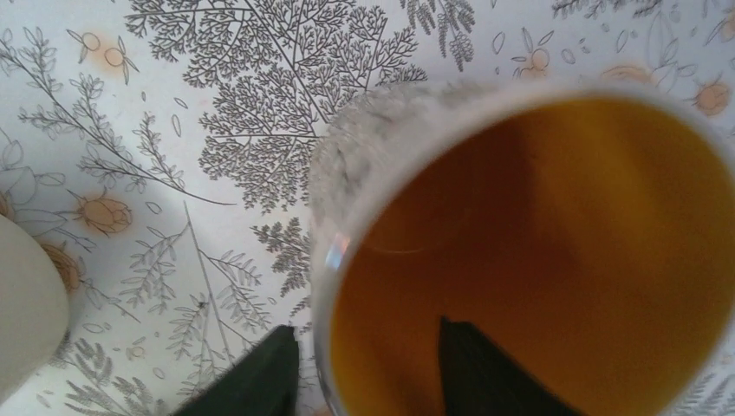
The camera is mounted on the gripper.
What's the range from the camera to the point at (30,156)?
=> 15.2 centimeters
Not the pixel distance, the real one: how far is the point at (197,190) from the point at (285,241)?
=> 4.6 centimeters
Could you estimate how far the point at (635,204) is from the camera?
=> 8.6 centimeters
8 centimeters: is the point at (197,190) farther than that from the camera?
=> yep
